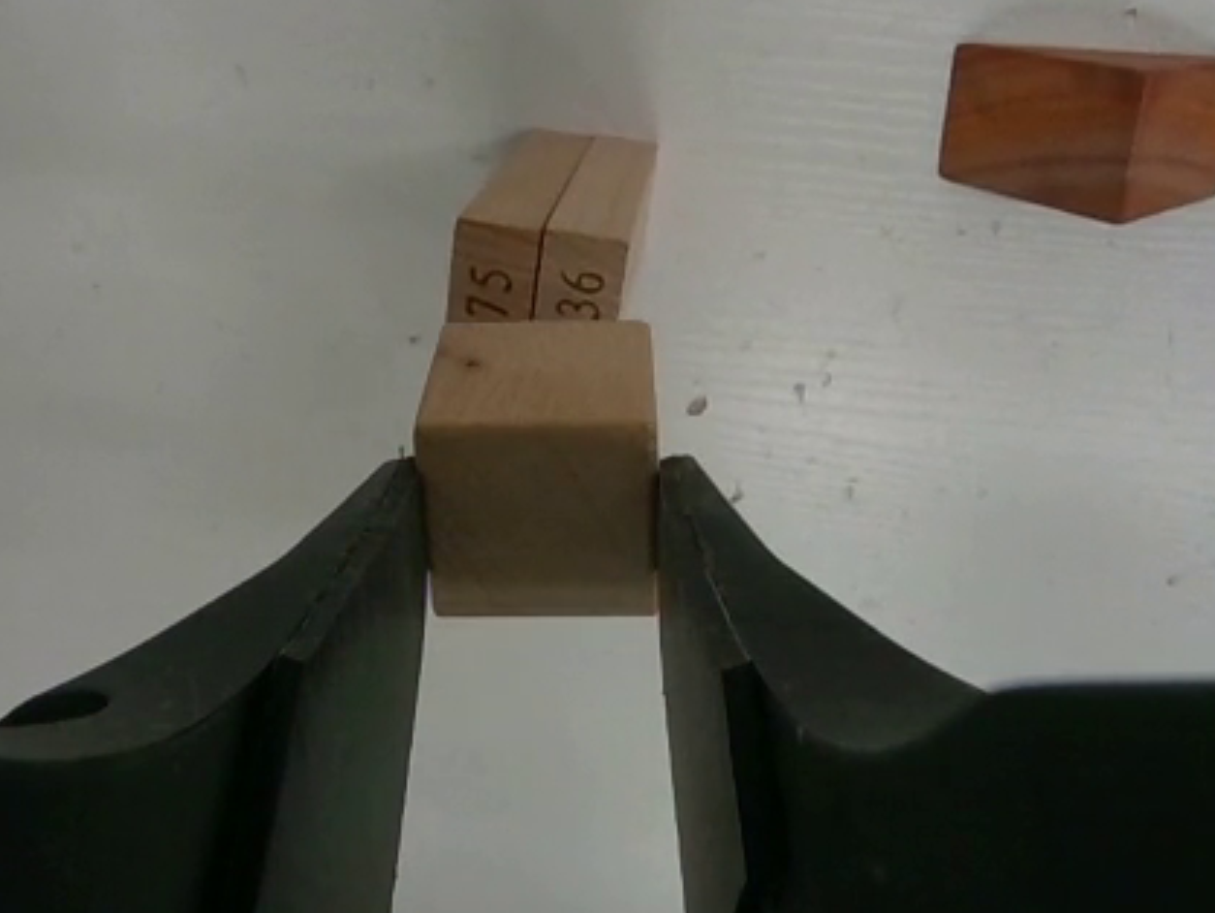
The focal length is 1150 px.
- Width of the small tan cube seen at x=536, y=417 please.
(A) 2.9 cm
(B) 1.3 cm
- A
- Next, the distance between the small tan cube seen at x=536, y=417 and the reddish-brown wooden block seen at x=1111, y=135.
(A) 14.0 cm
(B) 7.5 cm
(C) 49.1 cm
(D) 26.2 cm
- A
